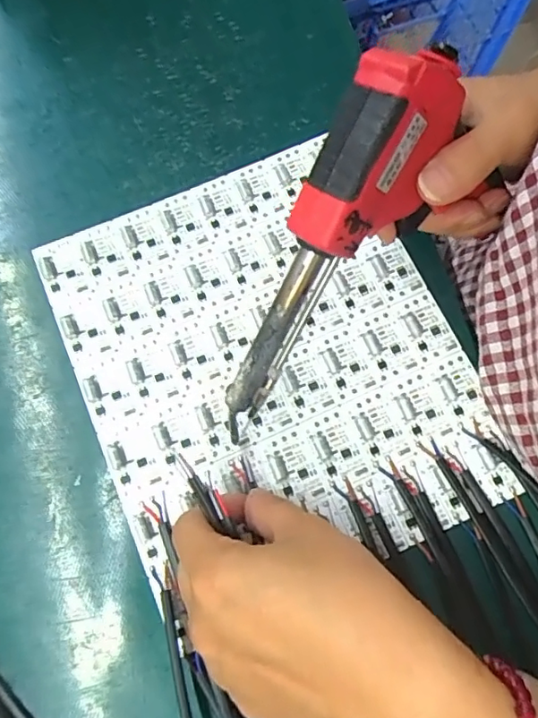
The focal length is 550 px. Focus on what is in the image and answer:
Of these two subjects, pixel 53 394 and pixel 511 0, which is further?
pixel 511 0

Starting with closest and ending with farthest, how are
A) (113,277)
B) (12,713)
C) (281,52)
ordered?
1. (12,713)
2. (113,277)
3. (281,52)

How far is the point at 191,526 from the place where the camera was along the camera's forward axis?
248mm

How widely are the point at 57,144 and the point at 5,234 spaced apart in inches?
2.75

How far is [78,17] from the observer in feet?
1.251

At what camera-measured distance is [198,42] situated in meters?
0.371

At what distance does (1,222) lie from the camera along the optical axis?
1.095ft

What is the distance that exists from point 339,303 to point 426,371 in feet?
0.203

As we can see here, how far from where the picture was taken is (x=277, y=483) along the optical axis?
29.3cm

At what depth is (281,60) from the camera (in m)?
0.370

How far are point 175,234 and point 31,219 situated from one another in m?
0.092

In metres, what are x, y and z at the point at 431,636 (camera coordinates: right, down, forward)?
(0.055, 0.094, 0.190)

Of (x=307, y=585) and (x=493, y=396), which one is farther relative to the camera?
(x=493, y=396)

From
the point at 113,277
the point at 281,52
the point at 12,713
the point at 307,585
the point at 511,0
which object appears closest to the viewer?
the point at 307,585

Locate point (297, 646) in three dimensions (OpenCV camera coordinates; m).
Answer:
(0.010, 0.100, 0.195)

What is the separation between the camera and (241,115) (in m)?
0.357

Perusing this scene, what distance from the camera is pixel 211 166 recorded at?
1.134 ft

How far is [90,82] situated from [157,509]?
281 mm

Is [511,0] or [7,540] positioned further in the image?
[511,0]

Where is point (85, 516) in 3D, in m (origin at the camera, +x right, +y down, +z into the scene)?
(-0.096, 0.082, 0.290)

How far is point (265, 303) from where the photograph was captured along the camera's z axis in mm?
320

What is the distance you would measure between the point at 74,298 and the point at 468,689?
266 millimetres

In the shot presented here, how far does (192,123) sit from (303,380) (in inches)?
7.30
